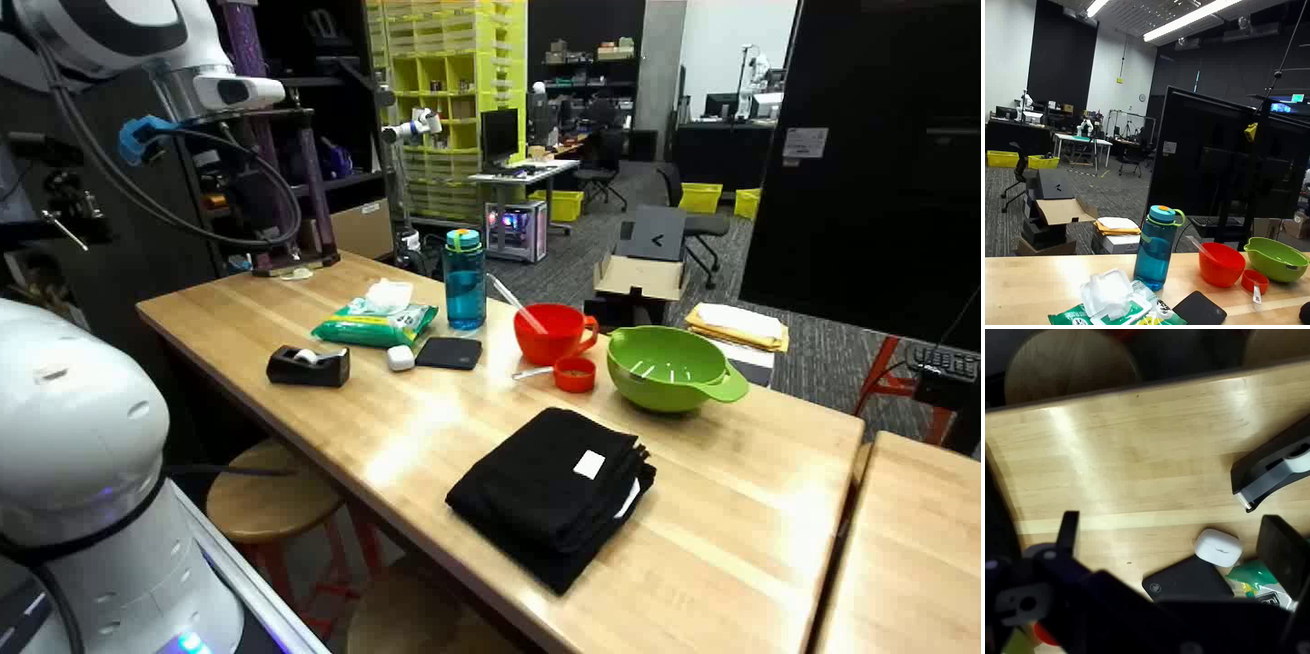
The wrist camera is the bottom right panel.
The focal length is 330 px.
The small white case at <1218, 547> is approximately 66 millimetres in width.
